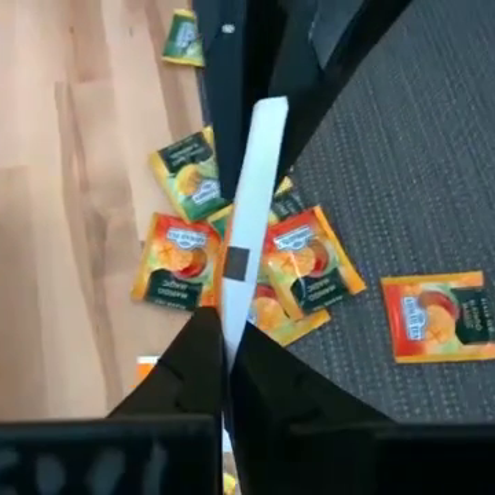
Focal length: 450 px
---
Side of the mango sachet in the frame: right.
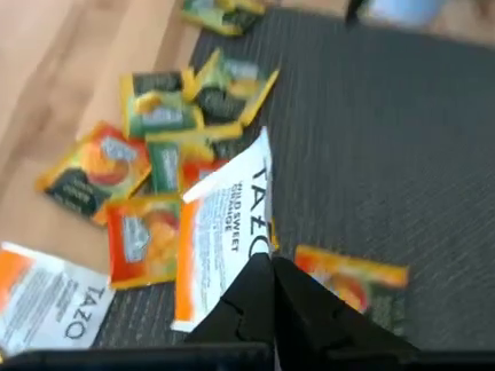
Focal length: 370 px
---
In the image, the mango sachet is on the left.
